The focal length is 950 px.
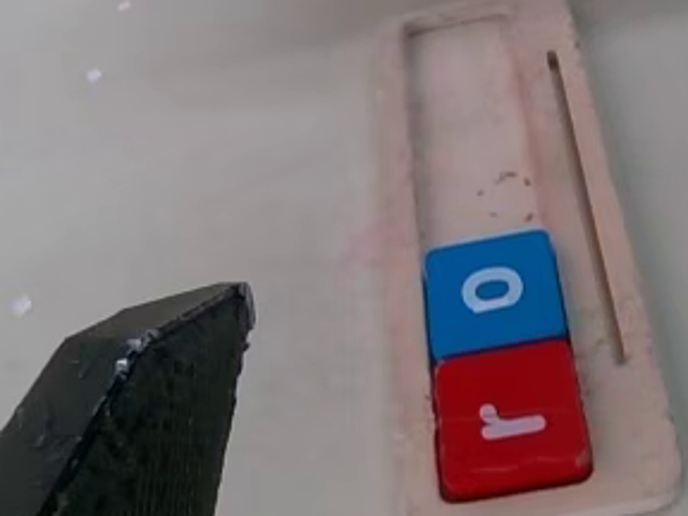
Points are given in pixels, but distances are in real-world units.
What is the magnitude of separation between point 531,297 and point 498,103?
0.071 metres

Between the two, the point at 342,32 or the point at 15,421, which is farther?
the point at 342,32

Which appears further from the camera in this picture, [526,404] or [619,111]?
[619,111]

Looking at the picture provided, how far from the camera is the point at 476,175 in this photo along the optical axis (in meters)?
0.247

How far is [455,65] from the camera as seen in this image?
0.898ft

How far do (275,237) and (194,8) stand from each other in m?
0.113

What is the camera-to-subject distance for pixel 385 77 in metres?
0.276

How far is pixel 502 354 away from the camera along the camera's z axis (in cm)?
20.6

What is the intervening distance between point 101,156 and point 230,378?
20.7cm

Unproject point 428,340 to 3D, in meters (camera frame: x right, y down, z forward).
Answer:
(0.020, 0.019, 0.214)

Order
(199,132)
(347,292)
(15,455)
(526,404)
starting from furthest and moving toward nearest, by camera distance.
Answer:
(199,132)
(347,292)
(526,404)
(15,455)

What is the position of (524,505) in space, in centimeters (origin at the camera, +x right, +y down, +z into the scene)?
(3.7, 5.1, 18.9)

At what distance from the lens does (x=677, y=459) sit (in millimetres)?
185

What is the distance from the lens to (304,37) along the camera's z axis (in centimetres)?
30.2

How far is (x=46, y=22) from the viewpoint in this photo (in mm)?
343

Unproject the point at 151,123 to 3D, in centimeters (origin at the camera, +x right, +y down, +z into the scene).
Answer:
(-5.7, -4.1, 29.5)

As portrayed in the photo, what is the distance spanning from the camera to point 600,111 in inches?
9.85

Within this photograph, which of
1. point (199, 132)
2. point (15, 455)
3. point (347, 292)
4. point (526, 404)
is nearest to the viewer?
point (15, 455)

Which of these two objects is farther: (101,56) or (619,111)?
(101,56)

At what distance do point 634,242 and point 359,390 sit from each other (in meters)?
0.075

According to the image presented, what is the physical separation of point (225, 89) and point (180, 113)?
0.015 m

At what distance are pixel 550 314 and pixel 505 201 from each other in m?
0.042

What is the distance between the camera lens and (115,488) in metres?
0.073
